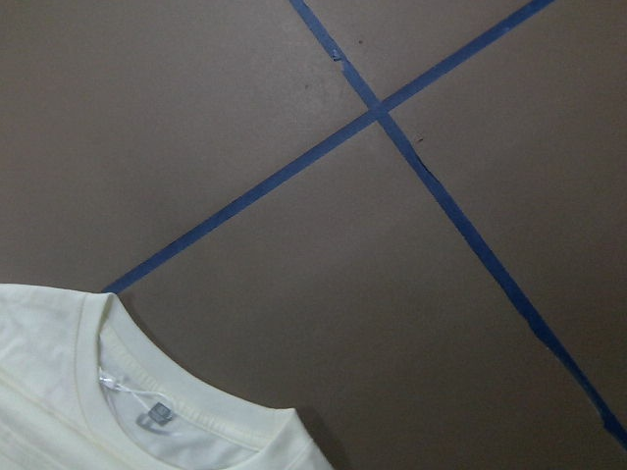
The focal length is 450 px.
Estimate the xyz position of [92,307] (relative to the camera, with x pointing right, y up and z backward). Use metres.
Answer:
(-0.166, -0.055, -0.341)

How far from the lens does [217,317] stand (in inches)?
13.07

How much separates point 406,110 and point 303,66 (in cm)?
9.1

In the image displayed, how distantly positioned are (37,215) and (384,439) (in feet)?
1.066

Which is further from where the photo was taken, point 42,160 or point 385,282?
point 42,160

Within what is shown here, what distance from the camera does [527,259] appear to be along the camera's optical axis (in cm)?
30.2

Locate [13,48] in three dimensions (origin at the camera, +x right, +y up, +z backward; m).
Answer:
(-0.280, 0.174, -0.421)

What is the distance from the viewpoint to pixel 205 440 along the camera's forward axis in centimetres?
31.5

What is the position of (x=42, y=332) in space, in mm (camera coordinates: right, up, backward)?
(-209, -75, -350)

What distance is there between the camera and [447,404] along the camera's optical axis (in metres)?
0.295

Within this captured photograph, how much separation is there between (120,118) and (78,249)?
0.378 ft

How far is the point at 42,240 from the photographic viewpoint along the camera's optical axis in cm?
37.2

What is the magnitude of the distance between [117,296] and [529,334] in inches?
11.59

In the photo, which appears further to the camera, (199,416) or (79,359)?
(79,359)

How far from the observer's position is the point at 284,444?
30.5cm

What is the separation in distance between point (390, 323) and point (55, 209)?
11.28 inches

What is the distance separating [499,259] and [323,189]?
13.2cm

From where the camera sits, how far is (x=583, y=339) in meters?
0.287

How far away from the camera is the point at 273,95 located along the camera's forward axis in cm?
36.1

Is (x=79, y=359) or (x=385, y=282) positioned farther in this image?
(x=79, y=359)

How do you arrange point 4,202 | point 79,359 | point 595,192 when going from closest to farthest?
point 595,192, point 79,359, point 4,202

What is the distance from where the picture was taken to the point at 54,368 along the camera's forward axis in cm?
34.3

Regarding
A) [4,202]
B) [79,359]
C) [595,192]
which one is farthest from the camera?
[4,202]
